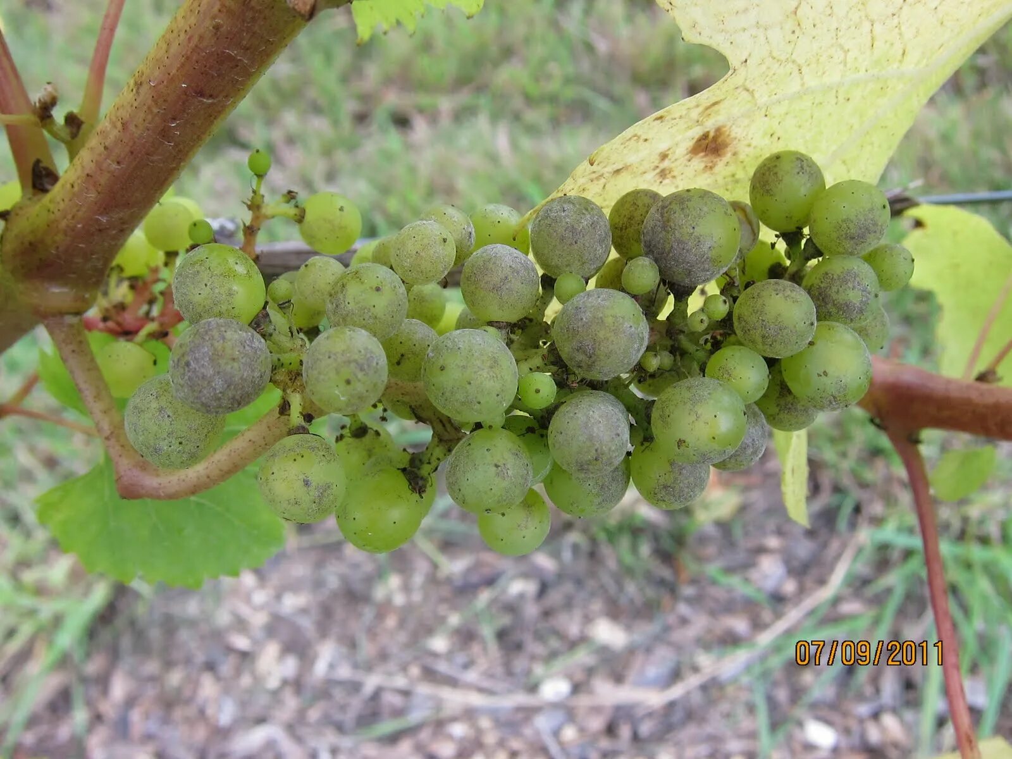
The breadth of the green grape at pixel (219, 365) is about 12 mm.
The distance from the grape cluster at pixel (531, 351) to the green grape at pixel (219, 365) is 43 mm.
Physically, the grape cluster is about 103 mm in length.
